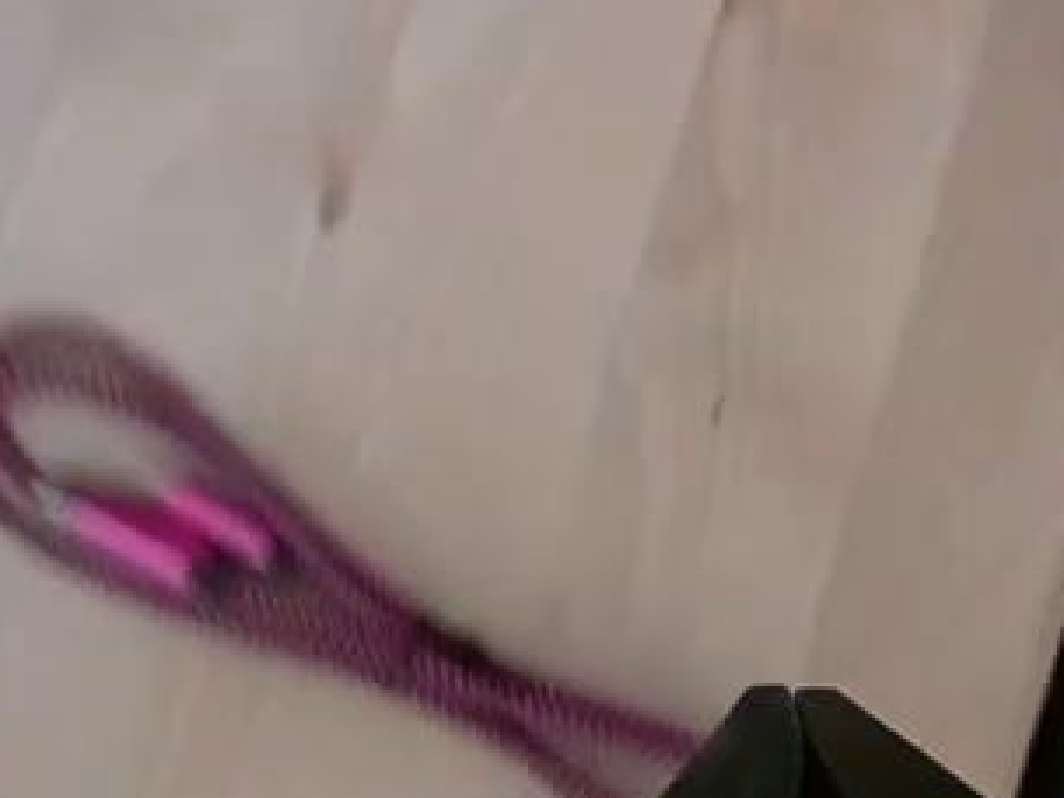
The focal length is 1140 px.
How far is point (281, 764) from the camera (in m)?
0.176
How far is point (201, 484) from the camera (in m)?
0.168
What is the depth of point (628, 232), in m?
0.186
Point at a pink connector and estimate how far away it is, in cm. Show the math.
Position in the image: (201, 509)
Opposite edges: (175, 490), (271, 555)
Span in pixels = √((271 - 175)² + (555 - 490)²) = 116 px
True span ≈ 1.7 cm
Distance = focal length × true span / span in pixels = 1140 × 1.7 / 116 = 16.7 cm
